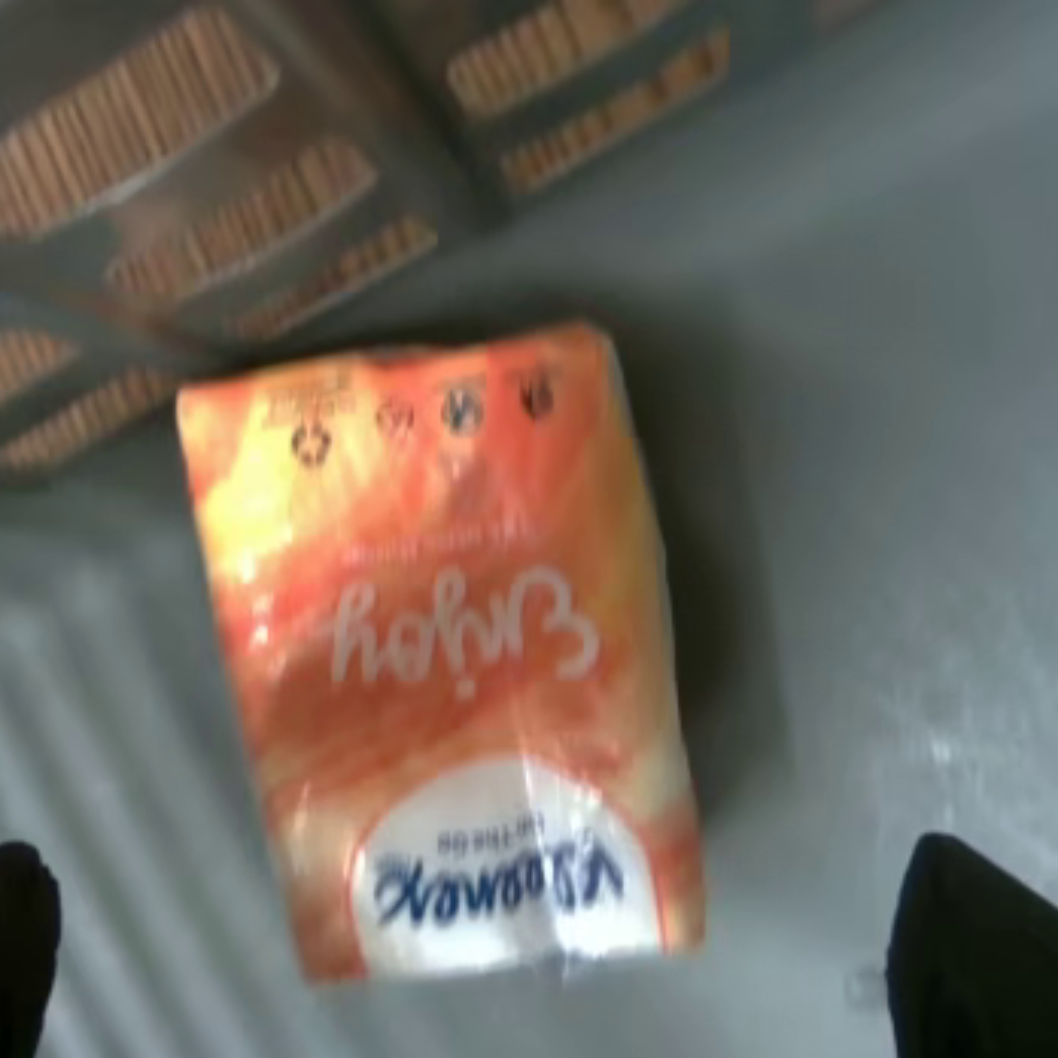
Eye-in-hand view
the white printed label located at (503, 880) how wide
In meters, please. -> 0.034 meters
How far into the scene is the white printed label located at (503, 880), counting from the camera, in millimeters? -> 115 millimeters
